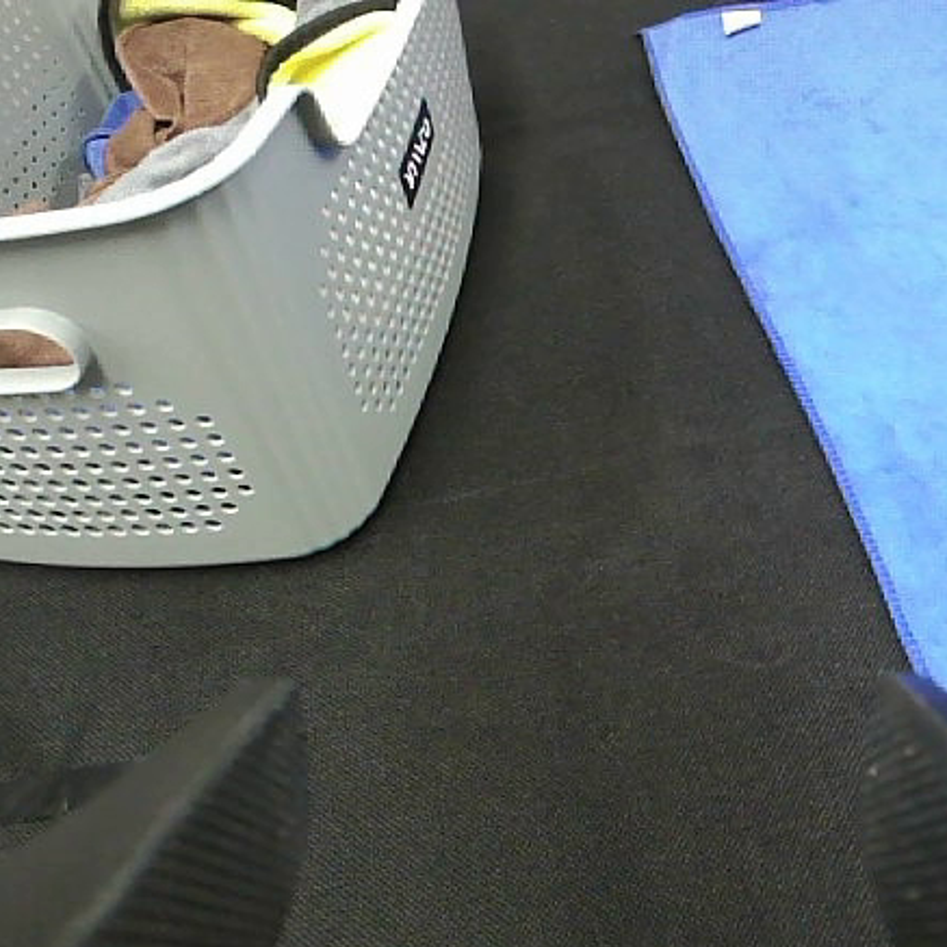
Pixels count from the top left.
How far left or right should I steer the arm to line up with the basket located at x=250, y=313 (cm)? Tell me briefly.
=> Looks like 10.9 cm to the left.
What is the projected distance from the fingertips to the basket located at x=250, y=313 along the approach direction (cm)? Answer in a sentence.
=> That'd be 26.1 cm.
